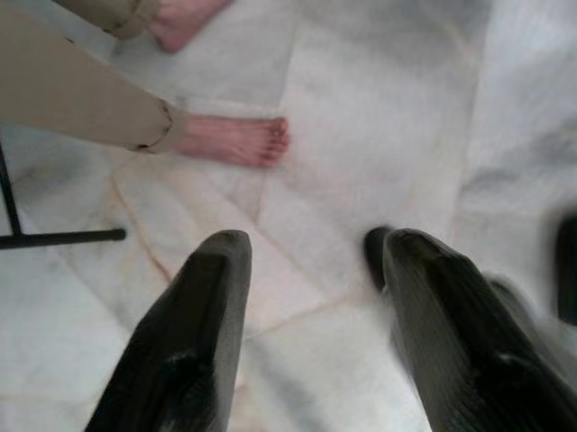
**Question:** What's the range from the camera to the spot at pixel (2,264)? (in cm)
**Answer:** 84.8 centimetres

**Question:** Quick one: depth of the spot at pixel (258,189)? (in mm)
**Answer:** 676 millimetres

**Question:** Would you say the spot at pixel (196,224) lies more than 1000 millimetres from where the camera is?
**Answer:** no

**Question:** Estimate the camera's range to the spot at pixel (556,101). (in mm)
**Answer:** 590 millimetres

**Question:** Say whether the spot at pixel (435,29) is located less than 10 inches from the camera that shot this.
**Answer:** no

